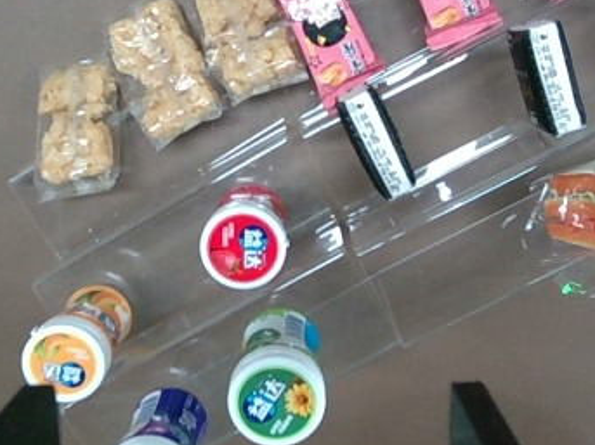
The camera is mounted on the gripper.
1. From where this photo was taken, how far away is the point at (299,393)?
The depth is 383 mm.
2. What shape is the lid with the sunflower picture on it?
Round
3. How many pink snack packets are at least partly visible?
Two
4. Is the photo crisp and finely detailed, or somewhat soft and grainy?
Somewhat soft and grainy
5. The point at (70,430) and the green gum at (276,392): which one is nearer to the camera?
The green gum at (276,392), it seems.
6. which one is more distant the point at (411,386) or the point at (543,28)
It's the point at (411,386).
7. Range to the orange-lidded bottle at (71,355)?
445 mm, roughly.
